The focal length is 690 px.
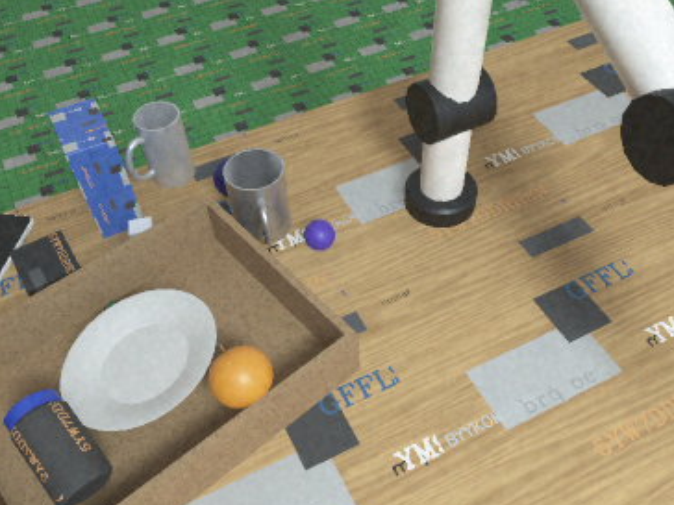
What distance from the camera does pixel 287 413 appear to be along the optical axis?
2.483 feet

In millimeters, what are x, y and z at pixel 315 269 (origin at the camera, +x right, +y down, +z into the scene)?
(-28, 23, 922)

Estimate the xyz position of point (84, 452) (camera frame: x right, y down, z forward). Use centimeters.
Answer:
(-25.1, 19.9, 68.0)

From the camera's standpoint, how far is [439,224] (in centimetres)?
95.2

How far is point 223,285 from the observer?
0.906 m

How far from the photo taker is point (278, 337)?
0.850 meters

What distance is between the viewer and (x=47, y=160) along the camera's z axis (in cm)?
203.4

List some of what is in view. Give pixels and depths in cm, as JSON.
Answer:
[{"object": "plate", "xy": [137, 359], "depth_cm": 78.8}, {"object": "jar", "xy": [58, 448], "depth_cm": 67.4}, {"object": "mug", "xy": [162, 145], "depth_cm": 97.1}]

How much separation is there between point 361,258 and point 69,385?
0.397 metres

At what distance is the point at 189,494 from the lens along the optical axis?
0.712 m

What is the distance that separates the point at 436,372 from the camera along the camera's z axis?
2.665 feet

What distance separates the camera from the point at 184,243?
922 millimetres

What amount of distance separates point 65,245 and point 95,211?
0.195 ft
